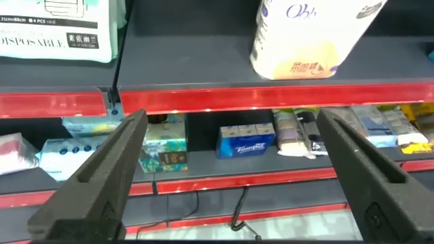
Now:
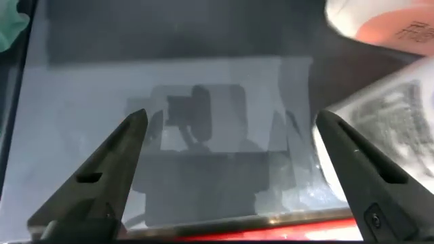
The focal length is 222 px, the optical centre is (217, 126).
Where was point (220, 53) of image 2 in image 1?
[214, 33]
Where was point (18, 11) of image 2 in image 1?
[123, 17]
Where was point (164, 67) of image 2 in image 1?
[189, 37]
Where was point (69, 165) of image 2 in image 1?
[150, 64]
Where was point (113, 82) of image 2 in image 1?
[166, 40]
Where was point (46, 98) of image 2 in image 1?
[137, 44]
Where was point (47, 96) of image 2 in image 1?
[138, 43]
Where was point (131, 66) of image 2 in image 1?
[174, 36]
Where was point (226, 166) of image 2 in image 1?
[218, 67]
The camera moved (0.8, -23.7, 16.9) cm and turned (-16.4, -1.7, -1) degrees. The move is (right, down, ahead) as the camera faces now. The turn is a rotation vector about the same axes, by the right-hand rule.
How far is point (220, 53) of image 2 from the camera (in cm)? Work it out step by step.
Match in image 1: (214, 33)
Lens distortion: small
Without the rotation = (214, 33) rotated by (16.4, 1.7, 1) degrees = (223, -55)
Disparity in y = -55 − 53 = -108 px
Pixels from centre = -55 − 126 = -181 px
Depth = (focal length × move down − pixels from centre × move ahead) / disparity = (222 × (-23.7) − (-181) × 16.9) / (-108) = (-5261.4 − (-3058.9)) / (-108) = -2202.5 / (-108) = 20.4 cm
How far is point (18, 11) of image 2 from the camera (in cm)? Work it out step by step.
Match in image 1: (123, 17)
Lens distortion: small
Without the rotation = (123, 17) rotated by (16.4, 1.7, 1) degrees = (114, -77)
Disparity in x = 114 − 18 = 96 px
Pixels from centre = 114 − 217 = -103 px
Depth = (focal length × move right − pixels from centre × move ahead) / disparity = (222 × 0.8 − (-103) × 16.9) / 96 = (177.6 − (-1740.7)) / 96 = 1918.3 / 96 = 20.0 cm
